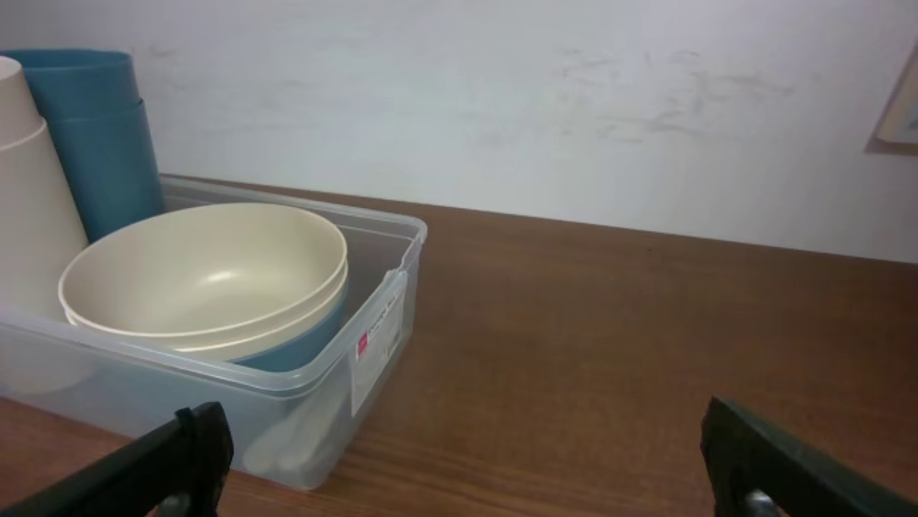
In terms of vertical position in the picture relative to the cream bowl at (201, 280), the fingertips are further down.
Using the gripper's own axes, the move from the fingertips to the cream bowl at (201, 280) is 20.7 cm to the left, 10.2 cm down and 25.9 cm forward.
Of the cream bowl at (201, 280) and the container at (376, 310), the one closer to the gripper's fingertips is the container.
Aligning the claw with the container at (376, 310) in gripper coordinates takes 4.6 cm to the left and 6.9 cm down.
